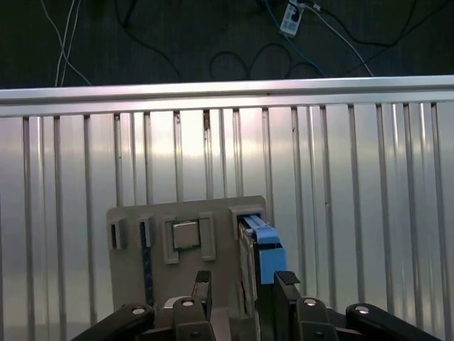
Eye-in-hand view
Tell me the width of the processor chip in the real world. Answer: About 3.2 cm.
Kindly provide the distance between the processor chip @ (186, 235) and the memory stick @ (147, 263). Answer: approx 5.8 cm
